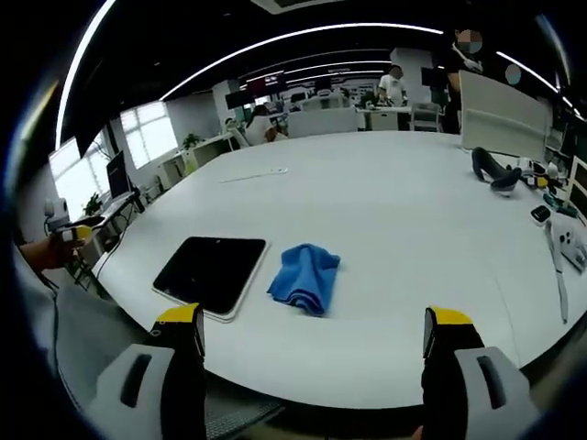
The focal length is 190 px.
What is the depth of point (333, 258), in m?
0.264
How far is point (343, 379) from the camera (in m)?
0.143
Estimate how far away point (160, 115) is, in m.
3.569
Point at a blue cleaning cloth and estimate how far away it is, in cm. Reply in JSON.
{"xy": [303, 284], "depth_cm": 22.0}
